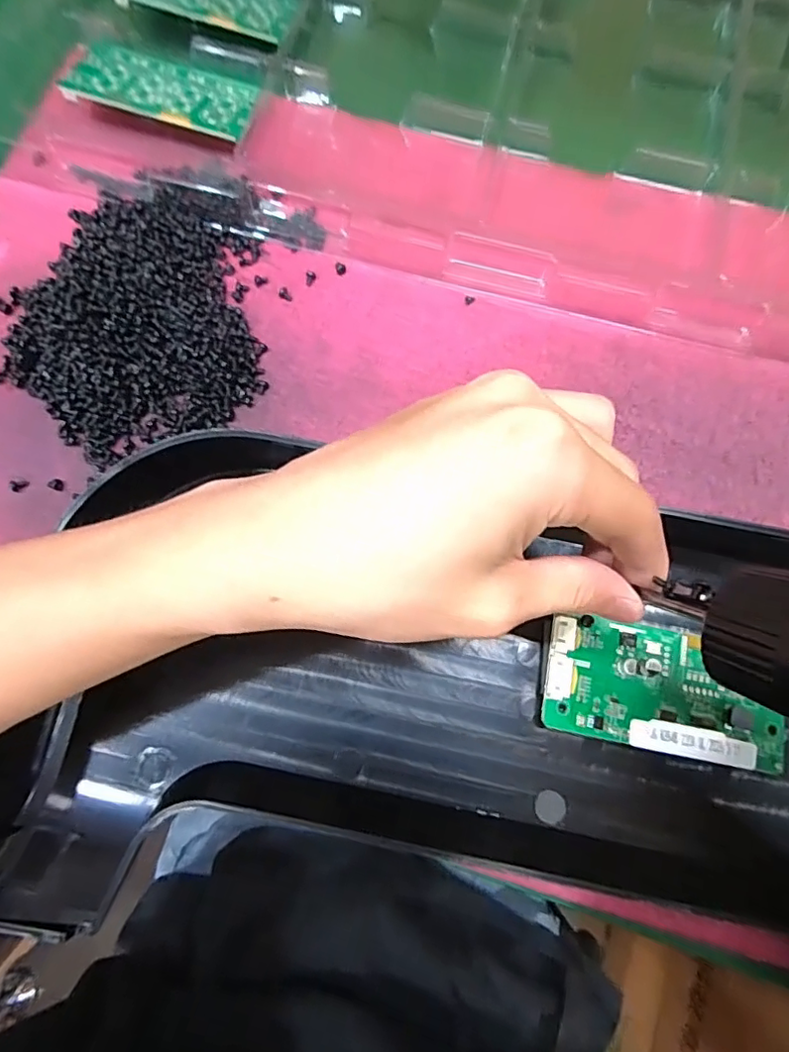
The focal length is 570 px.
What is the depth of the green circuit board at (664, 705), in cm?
22.9
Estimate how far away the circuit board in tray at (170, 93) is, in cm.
29.0
